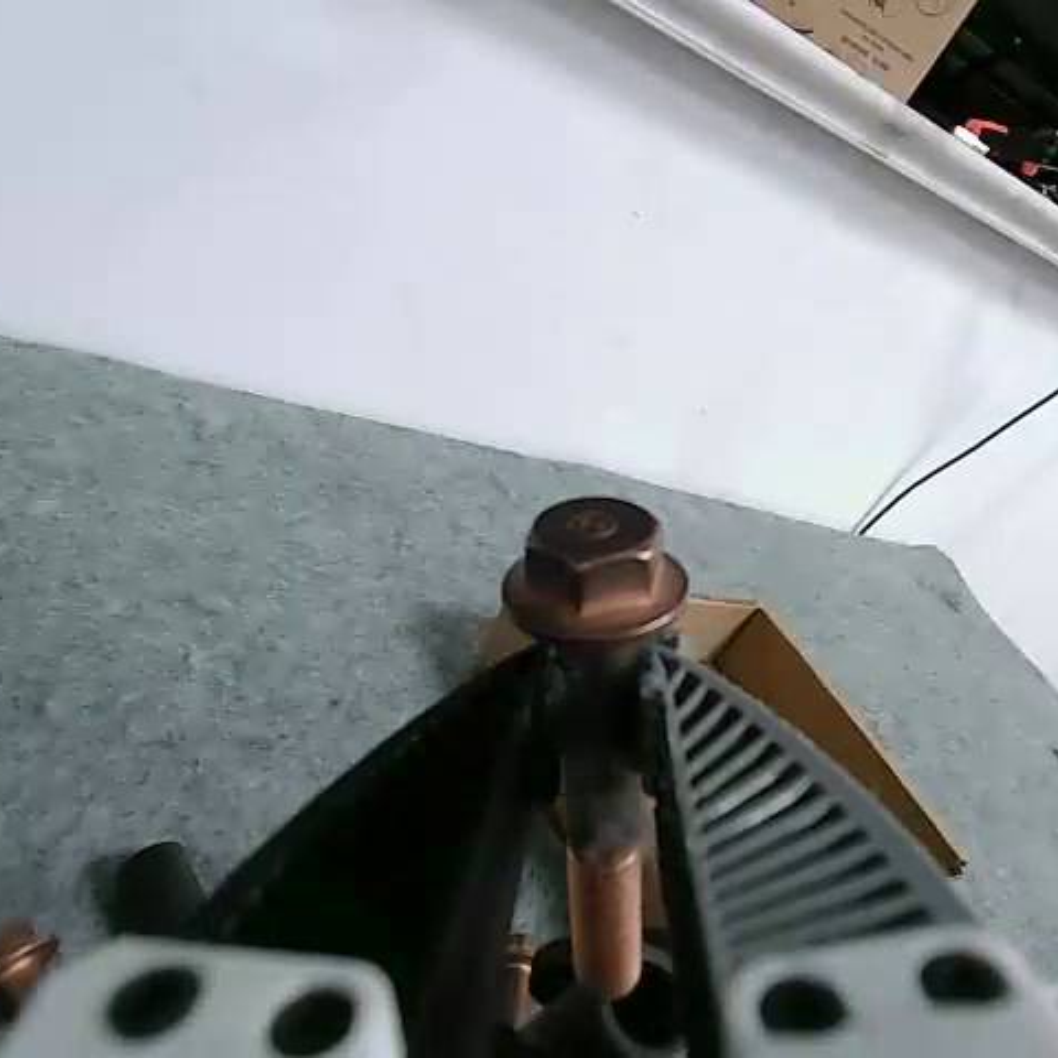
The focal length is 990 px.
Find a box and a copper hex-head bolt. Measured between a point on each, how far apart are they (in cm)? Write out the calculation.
Box: pixel (737, 638), depth ≈ 49.0 cm
Copper hex-head bolt: pixel (594, 578), depth ≈ 10.5 cm
Offset across the image ≈ 8.4 cm
Depth offset = 49.0 - 10.5 = 38.5 cm
Total distance = √(offset across the image² + depth offset²) = √(8.4² + 38.5²) = 39.4 cm
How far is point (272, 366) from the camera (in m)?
0.496
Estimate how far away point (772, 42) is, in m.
0.459
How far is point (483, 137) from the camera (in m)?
0.463
